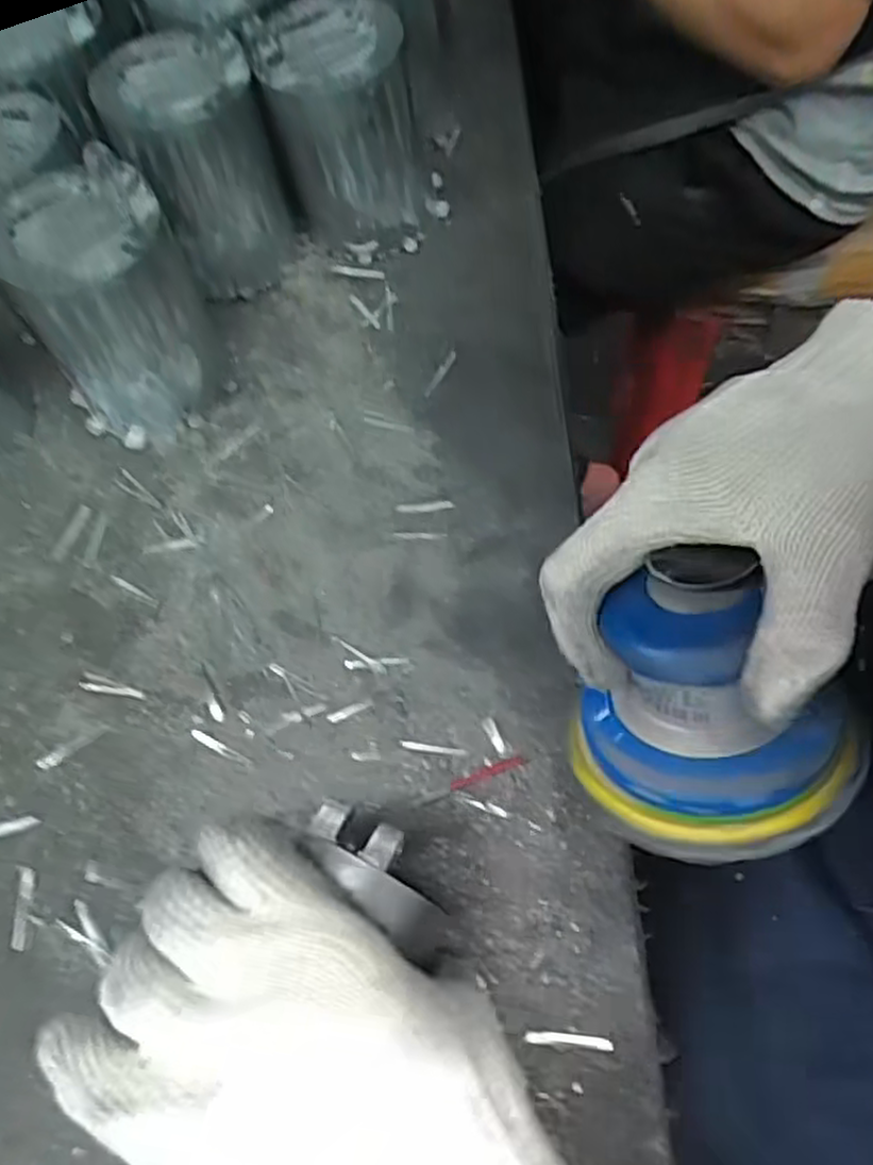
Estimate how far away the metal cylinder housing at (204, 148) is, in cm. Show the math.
Opposite edges: (150, 34), (257, 293)
Real size ≈ 17.0 cm
Size in pixels = √((257 − 150)² + (293 − 34)²) = 280 px
Focal length ≈ 800 px
Distance from the camera = focal length × real size / size in pixels = 800 × 17.0 / 280 = 48.6 cm
